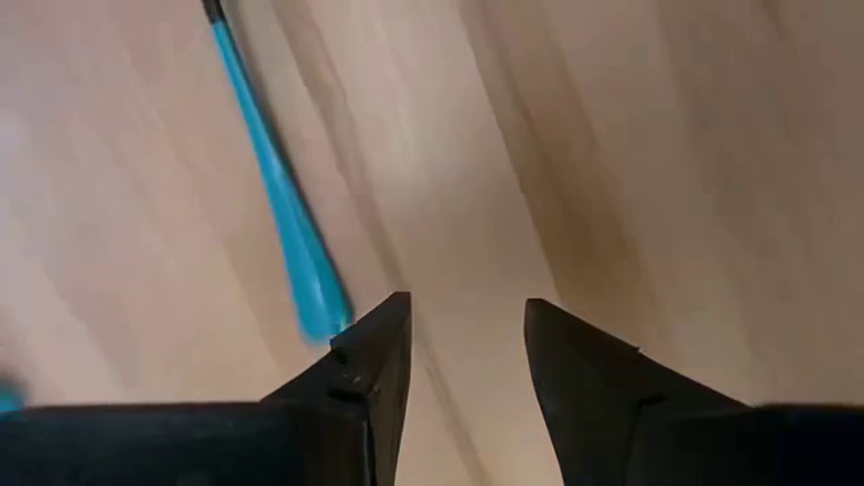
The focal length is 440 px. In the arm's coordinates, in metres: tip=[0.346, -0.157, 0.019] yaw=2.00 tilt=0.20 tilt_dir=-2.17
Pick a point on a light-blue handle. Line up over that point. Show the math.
Light-blue handle: at (321, 304)
Spot straight below the gripper: (477, 296)
Error right in the picture ≈ -0.049 m
Error up in the picture ≈ -0.004 m
Picture right, in the arm's axes = (cos(yaw), sin(yaw)) = (cos(2.00), sin(2.00)) = (-0.416, 0.909)
Picture up, in the arm's axes = (-sin(yaw), cos(yaw)) = (-0.909, -0.416)
Move = error right × picture right + error up × picture up = -0.049 × (-0.416, 0.909) + (-0.004) × (-0.909, -0.416) = (0.024, -0.043) m
New position = tip + move = (0.346, -0.157) + (0.024, -0.043) = (0.370, -0.200) m
Length of the move = √(0.024² + (-0.043)²) = 0.049 m
Lined up to begin with (within 0.02 m)? 0.049 ≥ 0.02, so no
